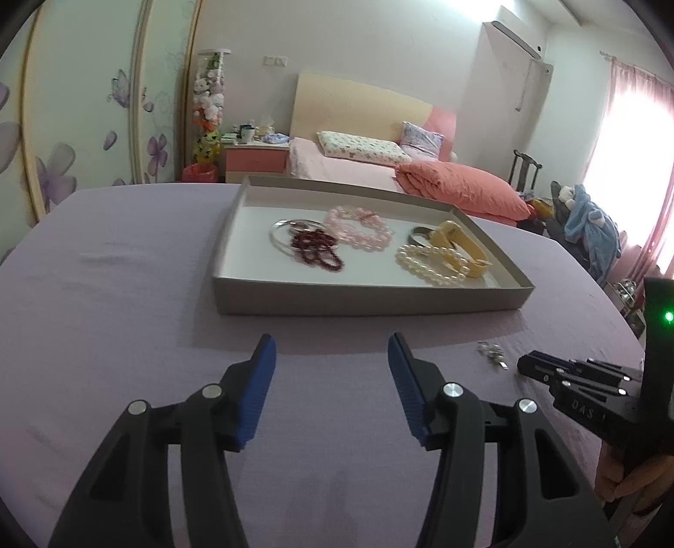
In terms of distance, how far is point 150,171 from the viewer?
1.218 meters

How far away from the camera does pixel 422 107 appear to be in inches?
75.01

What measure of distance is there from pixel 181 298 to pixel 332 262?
0.470 feet

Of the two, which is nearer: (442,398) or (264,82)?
(442,398)

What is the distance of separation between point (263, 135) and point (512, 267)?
6.434ft

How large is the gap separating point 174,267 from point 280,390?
0.494 feet

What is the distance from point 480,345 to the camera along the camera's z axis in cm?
21.0

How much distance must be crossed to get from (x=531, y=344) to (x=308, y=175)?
129.0 cm

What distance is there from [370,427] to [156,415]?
121mm

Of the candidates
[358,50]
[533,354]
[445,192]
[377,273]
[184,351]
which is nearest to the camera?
[184,351]

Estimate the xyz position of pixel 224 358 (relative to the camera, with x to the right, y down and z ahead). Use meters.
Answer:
(-0.073, 0.055, 0.157)

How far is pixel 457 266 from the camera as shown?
28.4 cm

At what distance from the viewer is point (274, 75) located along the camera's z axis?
5.196ft

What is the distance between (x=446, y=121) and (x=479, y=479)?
8.651 feet

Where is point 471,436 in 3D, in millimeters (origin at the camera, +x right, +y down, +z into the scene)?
(36, 43, 54)

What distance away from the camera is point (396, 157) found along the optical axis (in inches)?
68.06

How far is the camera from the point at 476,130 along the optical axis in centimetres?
216.7

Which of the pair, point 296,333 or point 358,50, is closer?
point 296,333

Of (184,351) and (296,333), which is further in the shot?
(296,333)

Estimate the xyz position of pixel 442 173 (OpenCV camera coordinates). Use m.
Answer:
(0.526, -0.497, 1.178)

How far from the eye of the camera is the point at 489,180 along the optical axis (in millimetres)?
1238

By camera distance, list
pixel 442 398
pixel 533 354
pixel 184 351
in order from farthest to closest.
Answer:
pixel 533 354 → pixel 184 351 → pixel 442 398

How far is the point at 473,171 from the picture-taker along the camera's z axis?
1274 mm
